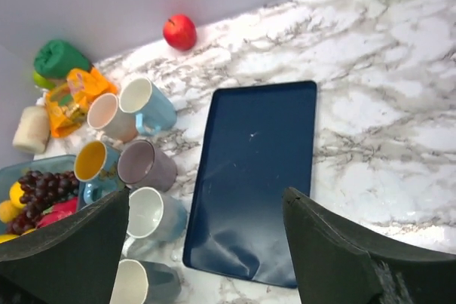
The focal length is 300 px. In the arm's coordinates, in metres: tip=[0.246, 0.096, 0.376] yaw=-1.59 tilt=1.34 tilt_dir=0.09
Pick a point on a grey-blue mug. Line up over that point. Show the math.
Grey-blue mug: at (155, 280)
Spot straight below the gripper: (314, 261)
Gap right in the picture ≈ -0.224 m
Gap up in the picture ≈ -0.025 m
Picture right, in the arm's axes = (cos(yaw), sin(yaw)) = (cos(-1.59), sin(-1.59)) = (-0.019, -1.000)
Picture up, in the arm's axes = (-sin(yaw), cos(yaw)) = (1.000, -0.019)
Move = gap right × picture right + gap up × picture up = -0.224 × (-0.019, -1.000) + (-0.025) × (1.000, -0.019) = (-0.021, 0.224) m
New position = tip + move = (0.246, 0.096) + (-0.021, 0.224) = (0.225, 0.320) m
Length of the move = √((-0.021)² + 0.224²) = 0.225 m
Lined up before moving (within 0.02 m)? 0.225 ≥ 0.02, so no
